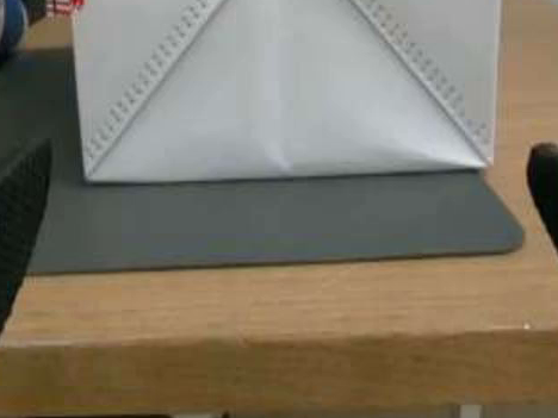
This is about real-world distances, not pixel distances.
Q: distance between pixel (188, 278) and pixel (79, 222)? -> My estimate is 65 mm.
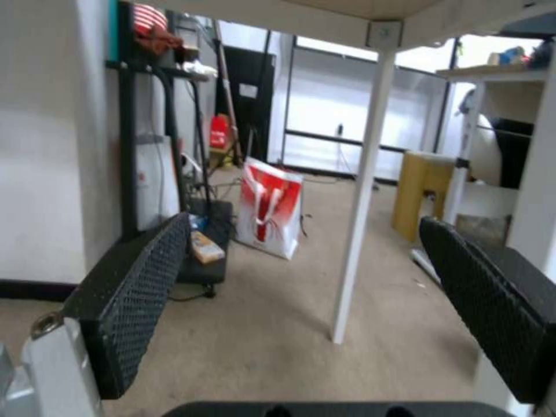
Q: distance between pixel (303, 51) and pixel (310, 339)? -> My estimate is 2376 mm.
